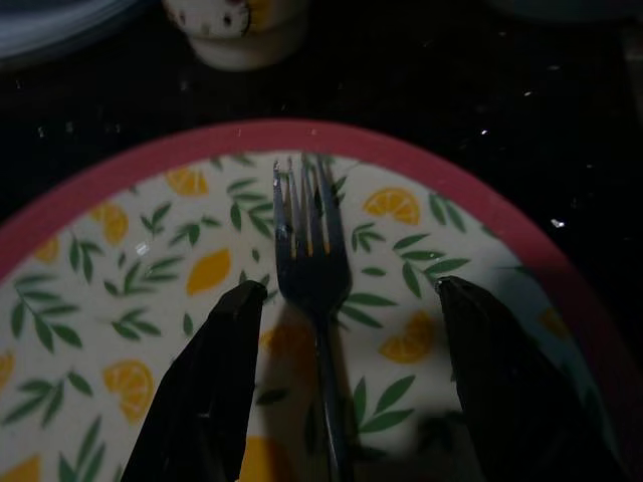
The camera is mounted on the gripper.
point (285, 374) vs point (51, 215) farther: point (51, 215)
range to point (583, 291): 12.0 cm
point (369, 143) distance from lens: 16.3 cm
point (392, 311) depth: 13.1 cm
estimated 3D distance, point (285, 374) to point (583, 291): 9.3 cm
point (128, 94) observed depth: 22.8 cm
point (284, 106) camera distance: 21.4 cm
